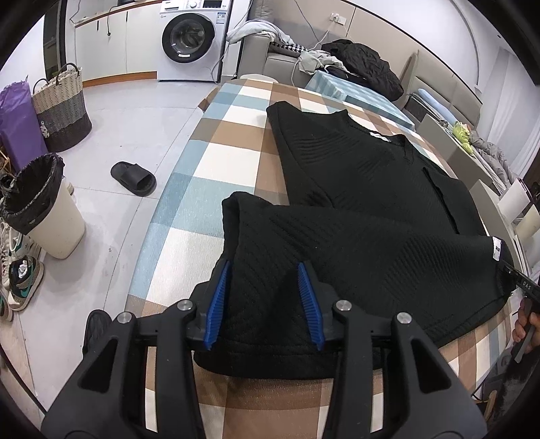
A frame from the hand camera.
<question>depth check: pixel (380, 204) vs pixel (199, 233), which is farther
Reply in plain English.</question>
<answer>Depth comparison of pixel (380, 204) and pixel (199, 233): the farther is pixel (380, 204).</answer>
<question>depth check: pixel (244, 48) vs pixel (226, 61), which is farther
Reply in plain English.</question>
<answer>Depth comparison of pixel (244, 48) and pixel (226, 61): the farther is pixel (226, 61).</answer>
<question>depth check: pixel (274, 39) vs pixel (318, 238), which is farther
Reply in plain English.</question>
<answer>Depth comparison of pixel (274, 39) and pixel (318, 238): the farther is pixel (274, 39).</answer>
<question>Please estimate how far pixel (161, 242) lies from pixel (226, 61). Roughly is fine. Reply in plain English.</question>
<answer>Going straight from pixel (161, 242) to pixel (226, 61) covers 211 cm.</answer>
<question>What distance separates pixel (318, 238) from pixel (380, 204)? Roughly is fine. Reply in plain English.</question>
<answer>The distance from pixel (318, 238) to pixel (380, 204) is 14 cm.</answer>
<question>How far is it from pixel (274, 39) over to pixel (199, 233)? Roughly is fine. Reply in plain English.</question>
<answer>From pixel (274, 39) to pixel (199, 233) it is 195 cm.</answer>
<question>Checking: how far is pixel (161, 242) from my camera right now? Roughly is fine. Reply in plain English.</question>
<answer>Pixel (161, 242) lies at roughly 17 cm from the camera.</answer>
